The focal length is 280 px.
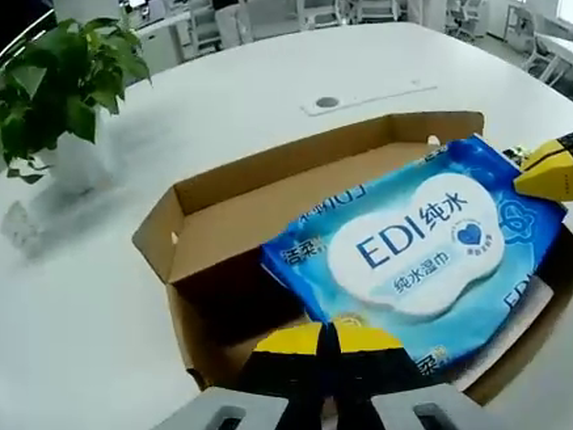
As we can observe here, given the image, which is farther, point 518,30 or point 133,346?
point 518,30

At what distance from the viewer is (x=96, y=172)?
414 millimetres

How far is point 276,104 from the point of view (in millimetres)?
489

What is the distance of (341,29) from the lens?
0.838m

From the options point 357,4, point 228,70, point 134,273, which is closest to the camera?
point 134,273

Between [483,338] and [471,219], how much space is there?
7.0 cm

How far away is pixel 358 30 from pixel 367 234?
960mm

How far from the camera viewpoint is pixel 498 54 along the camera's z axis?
260.1 cm

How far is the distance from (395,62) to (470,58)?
27.7 cm

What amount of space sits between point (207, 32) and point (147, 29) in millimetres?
783

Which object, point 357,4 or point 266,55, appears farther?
point 357,4

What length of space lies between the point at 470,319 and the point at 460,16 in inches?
192.94

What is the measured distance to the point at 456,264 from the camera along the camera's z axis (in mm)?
124

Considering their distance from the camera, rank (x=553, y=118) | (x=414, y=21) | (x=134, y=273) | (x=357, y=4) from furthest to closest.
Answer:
(x=414, y=21)
(x=357, y=4)
(x=553, y=118)
(x=134, y=273)

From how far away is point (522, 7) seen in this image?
2.214 m

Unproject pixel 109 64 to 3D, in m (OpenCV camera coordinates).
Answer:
(-0.304, -0.234, 0.339)

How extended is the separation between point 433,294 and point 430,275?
10 millimetres

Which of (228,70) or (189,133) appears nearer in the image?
(189,133)

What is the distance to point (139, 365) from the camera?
224mm

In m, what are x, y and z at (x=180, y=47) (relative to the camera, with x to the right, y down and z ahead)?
(-1.244, -1.781, 2.494)

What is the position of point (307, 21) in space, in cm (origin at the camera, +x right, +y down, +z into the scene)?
(11.0, -153.7, 182.8)

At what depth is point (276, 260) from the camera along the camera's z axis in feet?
0.503

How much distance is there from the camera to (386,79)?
0.511 m
